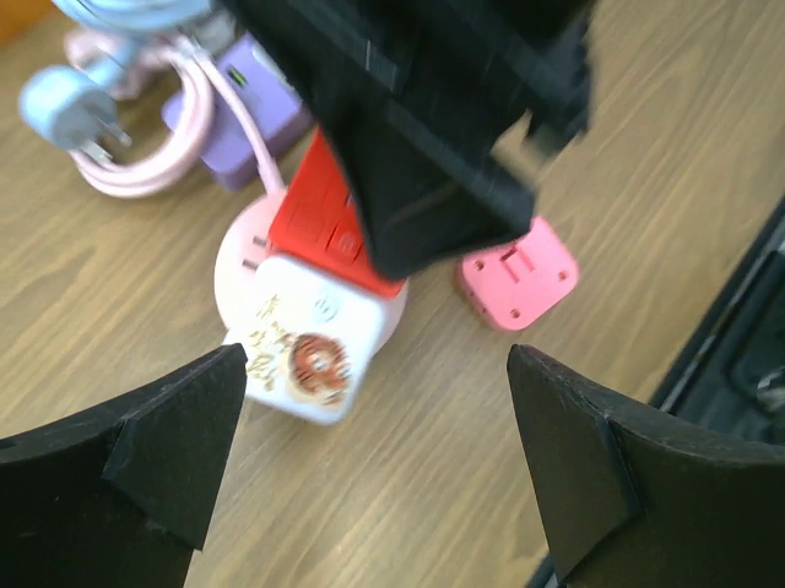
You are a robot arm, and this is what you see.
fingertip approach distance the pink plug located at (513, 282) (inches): 4.3
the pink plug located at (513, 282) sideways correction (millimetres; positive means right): 77
